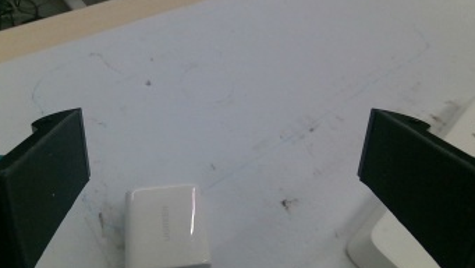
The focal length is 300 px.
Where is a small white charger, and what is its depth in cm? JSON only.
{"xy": [167, 231], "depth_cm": 16.9}
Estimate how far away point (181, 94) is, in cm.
27.4
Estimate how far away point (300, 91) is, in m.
0.29
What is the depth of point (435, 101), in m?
0.29
